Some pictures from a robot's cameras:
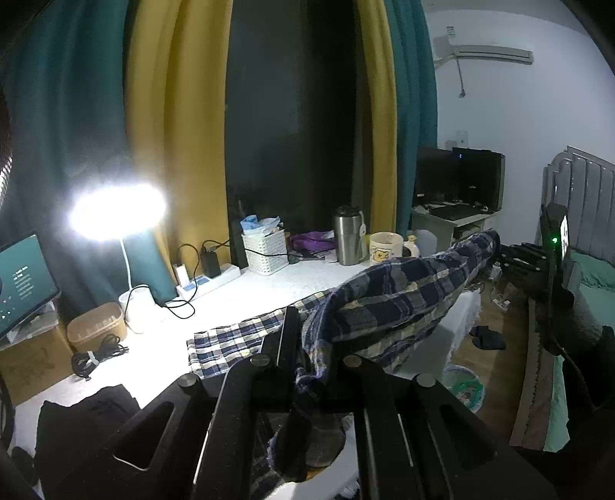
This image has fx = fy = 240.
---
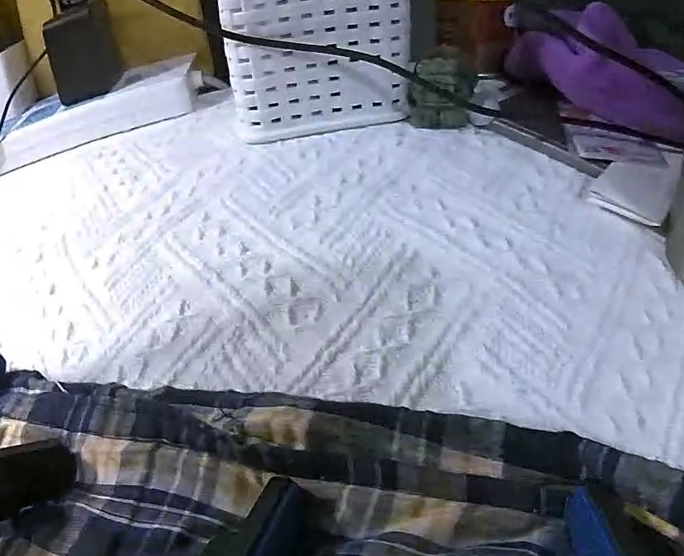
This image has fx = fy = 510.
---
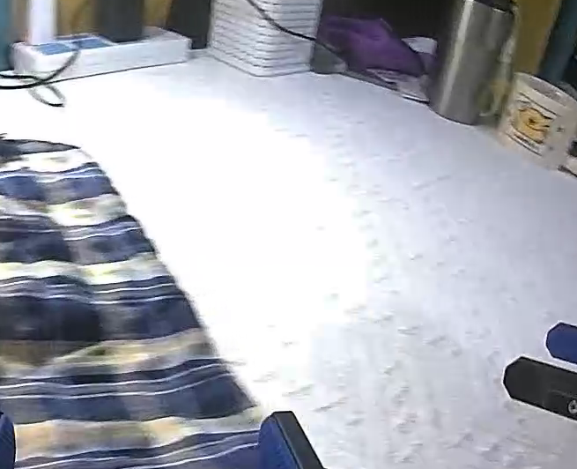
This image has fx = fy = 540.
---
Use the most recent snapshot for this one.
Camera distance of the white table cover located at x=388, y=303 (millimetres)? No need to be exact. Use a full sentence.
The image puts the white table cover located at x=388, y=303 at a depth of 318mm.
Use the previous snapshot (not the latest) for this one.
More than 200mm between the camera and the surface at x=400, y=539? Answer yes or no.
no
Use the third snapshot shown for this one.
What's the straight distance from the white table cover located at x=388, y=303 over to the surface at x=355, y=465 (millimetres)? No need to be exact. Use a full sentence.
The Euclidean distance from the white table cover located at x=388, y=303 to the surface at x=355, y=465 measures 118mm.
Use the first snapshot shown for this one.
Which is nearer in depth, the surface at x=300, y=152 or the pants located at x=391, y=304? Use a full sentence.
Checking the surface at x=300, y=152 against the pants located at x=391, y=304, the one with less depth is the pants located at x=391, y=304.
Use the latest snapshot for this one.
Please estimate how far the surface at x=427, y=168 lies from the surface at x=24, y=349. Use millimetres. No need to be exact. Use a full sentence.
The distance of the surface at x=427, y=168 from the surface at x=24, y=349 is about 392mm.
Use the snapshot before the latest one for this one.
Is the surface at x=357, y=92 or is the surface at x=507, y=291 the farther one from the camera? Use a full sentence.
Between the surface at x=357, y=92 and the surface at x=507, y=291, the more distant from the lens is the surface at x=357, y=92.
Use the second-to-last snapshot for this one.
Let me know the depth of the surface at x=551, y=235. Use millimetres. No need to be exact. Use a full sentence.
The z-distance from the camera to the surface at x=551, y=235 is 191mm.
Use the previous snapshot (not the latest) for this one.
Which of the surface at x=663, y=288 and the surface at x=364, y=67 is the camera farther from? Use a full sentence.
Between the surface at x=663, y=288 and the surface at x=364, y=67, the one lying at greater depth is the surface at x=364, y=67.
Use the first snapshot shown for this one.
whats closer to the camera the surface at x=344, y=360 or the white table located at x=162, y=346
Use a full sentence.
In the comparison between the surface at x=344, y=360 and the white table located at x=162, y=346, the closer to the camera is the surface at x=344, y=360.
